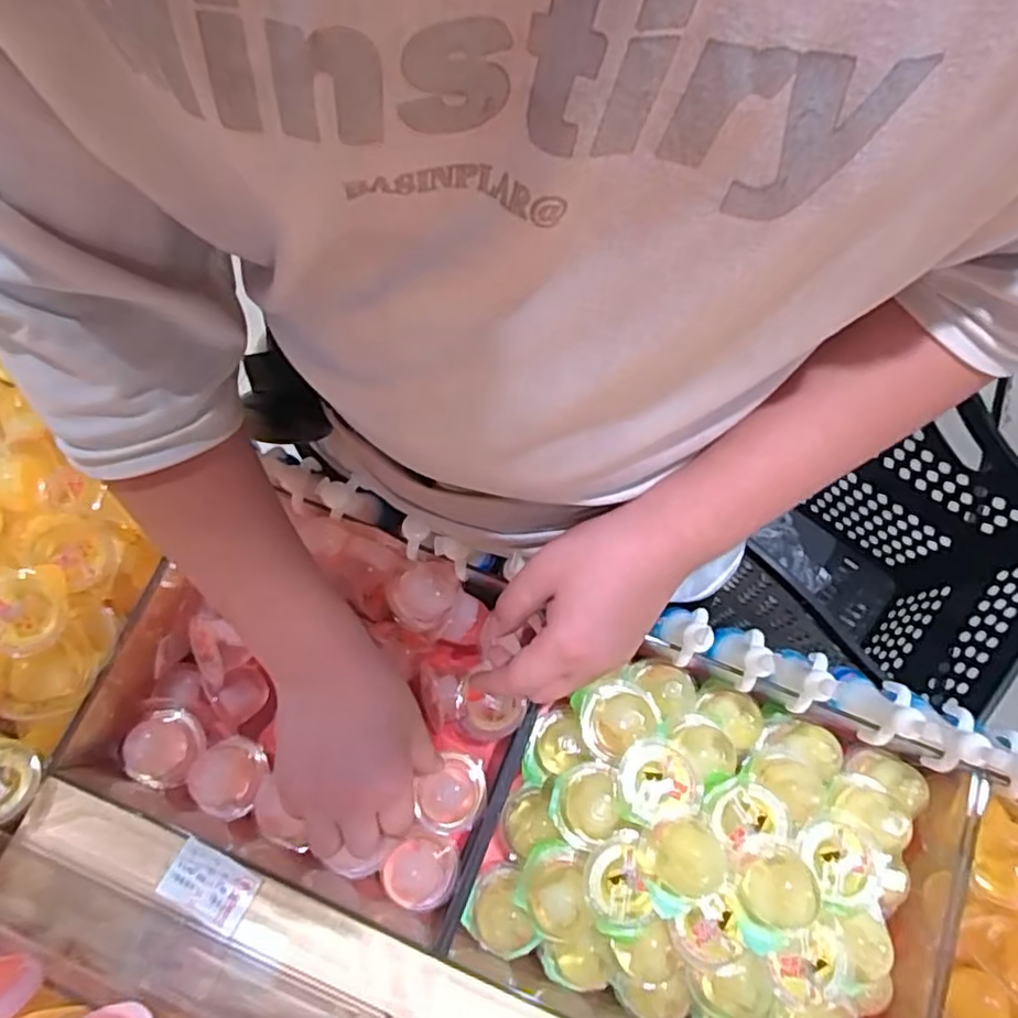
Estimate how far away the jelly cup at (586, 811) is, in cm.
45.3
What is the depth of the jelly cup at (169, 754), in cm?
52.3
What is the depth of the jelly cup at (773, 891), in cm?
40.6
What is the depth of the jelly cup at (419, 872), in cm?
48.4
